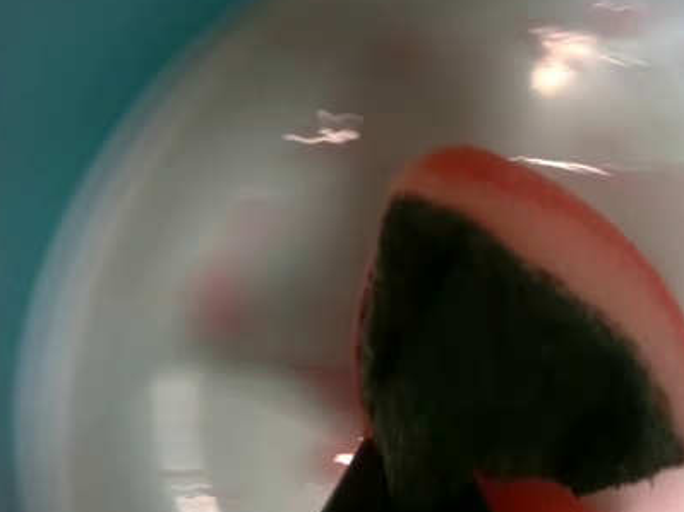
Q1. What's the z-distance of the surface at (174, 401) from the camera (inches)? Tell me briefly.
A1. Approximately 4.1 in.

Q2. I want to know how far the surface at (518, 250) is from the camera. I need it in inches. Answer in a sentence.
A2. The surface at (518, 250) sits about 3.2 in away.

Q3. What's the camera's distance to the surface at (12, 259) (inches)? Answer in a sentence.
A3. The depth is 4.0 in.

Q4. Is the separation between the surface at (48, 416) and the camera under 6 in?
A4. yep

